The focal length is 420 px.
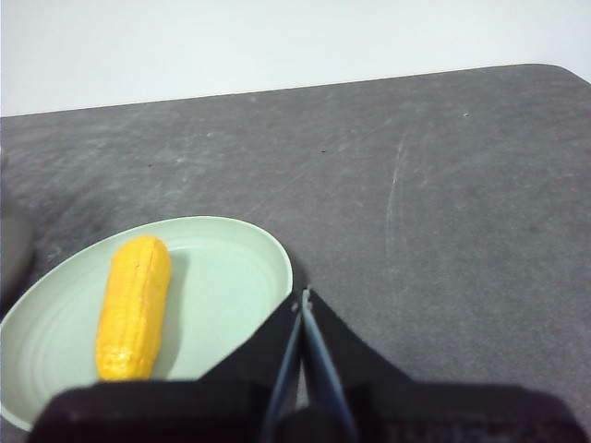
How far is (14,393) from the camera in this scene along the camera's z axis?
0.811ft

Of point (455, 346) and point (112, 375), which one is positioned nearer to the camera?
point (112, 375)

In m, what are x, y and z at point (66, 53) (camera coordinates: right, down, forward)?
(-0.426, -0.300, 0.751)

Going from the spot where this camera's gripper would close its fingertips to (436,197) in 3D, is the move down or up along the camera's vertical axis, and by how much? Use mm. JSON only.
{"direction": "up", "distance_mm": 48}

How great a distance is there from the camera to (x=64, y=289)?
32.5 centimetres

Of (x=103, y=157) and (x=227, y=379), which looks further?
(x=103, y=157)

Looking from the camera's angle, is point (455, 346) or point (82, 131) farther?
point (82, 131)

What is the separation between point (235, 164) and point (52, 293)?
0.843 ft

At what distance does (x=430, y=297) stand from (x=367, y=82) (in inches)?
21.06

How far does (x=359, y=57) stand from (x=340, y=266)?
20.13 inches

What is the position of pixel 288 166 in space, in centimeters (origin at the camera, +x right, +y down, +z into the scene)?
(-1.7, -6.4, 49.5)

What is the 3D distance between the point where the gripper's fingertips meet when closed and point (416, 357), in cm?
14.9

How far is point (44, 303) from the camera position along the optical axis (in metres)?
0.311

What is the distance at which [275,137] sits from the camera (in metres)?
0.572

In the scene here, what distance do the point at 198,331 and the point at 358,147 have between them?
0.317 metres

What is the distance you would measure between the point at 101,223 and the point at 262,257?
0.207 metres

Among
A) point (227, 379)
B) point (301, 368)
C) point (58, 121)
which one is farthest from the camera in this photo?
point (58, 121)

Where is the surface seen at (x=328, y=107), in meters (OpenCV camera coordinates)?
(0.040, -0.176, 0.649)

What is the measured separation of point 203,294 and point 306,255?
0.292 feet

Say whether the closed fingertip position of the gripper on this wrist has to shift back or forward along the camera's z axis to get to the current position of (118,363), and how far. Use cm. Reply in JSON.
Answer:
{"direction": "forward", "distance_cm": 10.3}

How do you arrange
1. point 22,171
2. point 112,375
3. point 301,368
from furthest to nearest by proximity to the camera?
point 22,171
point 112,375
point 301,368

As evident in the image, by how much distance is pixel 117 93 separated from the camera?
792 mm

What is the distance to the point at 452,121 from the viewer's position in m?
0.544

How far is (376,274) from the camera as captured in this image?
0.318 m

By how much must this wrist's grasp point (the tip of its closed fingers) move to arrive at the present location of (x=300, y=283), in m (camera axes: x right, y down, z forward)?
(-0.002, 0.023, 0.186)

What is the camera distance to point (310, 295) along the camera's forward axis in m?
0.125

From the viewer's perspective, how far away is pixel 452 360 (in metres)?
0.248
